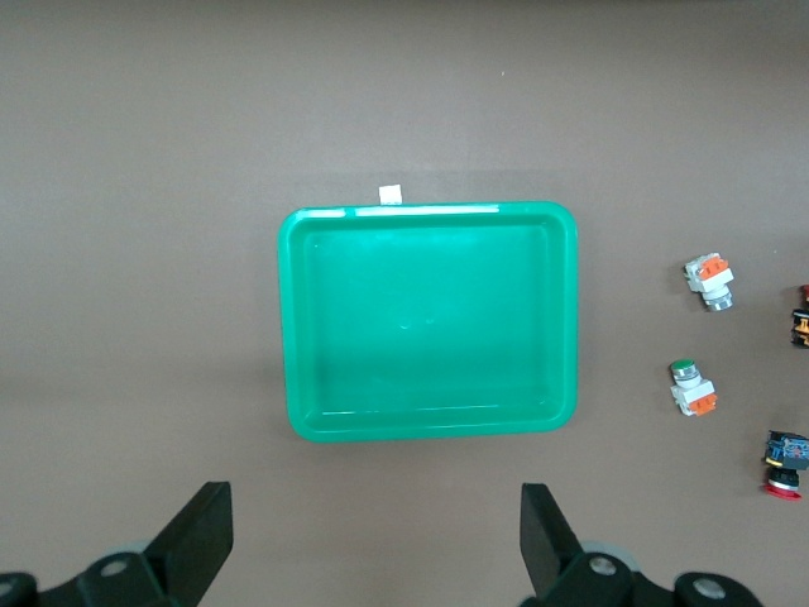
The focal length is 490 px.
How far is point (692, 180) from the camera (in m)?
0.576
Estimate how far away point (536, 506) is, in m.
0.133
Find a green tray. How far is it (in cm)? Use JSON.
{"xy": [427, 315], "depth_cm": 57.7}
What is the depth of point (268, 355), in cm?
57.3
